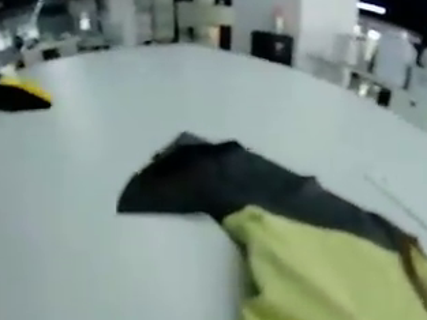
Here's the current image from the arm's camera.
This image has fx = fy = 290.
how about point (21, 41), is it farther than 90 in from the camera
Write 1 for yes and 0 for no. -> 1
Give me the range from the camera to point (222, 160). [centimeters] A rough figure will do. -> Roughly 34 cm.
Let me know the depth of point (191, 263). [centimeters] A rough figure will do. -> Depth: 20 cm.
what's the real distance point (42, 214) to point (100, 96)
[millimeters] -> That's roughly 428 mm.
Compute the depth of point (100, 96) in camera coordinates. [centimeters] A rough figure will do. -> Point (100, 96) sits about 60 cm away.
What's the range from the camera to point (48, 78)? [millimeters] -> It's about 878 mm away.
